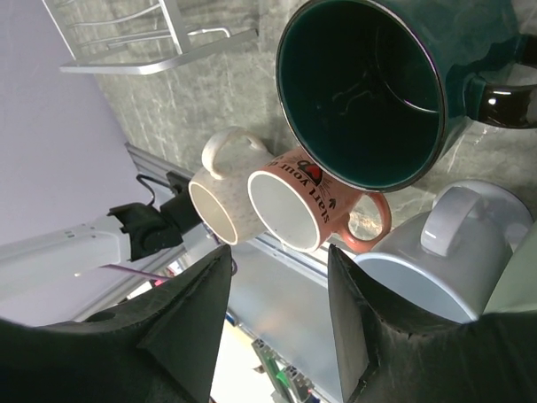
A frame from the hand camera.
Q: First claim: the cream mug located at <217, 188> is nearer the camera than the dark green mug located at <385, 80>. Second claim: the dark green mug located at <385, 80> is nearer the camera than the cream mug located at <217, 188>. Which is false, the second claim or the first claim?
A: the first claim
Q: With image rows numbered from the top starting at zero, is the row number of the dark green mug located at <385, 80> smaller than that of the cream mug located at <217, 188>?
A: yes
Q: Scanning the photo from left to right, which object comes up first: the cream mug located at <217, 188> or the dark green mug located at <385, 80>?
A: the cream mug
Q: When passing the dark green mug located at <385, 80> over to the cream mug located at <217, 188>, does the object travel rightward in the photo?
A: no
